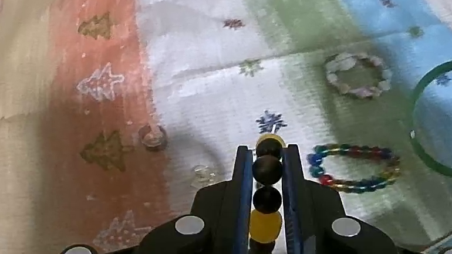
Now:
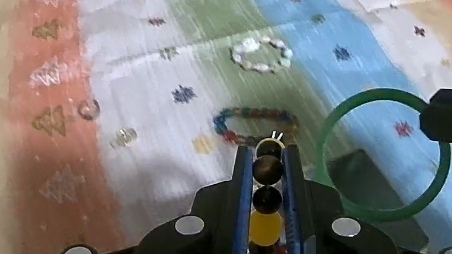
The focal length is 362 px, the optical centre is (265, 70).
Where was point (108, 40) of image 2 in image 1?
[175, 45]
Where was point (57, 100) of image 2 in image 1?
[112, 123]
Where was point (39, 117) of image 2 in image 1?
[90, 146]
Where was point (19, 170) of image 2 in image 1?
[67, 213]
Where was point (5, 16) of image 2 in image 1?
[45, 5]
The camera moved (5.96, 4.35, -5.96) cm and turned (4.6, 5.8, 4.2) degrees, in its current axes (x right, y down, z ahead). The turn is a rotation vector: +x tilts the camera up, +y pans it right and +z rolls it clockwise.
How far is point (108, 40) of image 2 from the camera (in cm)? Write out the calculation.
Match in image 1: (175, 45)
Lens distortion: too large to triangulate
Depth by eye: about 37.9 cm
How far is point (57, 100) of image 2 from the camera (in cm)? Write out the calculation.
Match in image 1: (112, 123)
Lens distortion: too large to triangulate
Depth by eye: about 31.3 cm
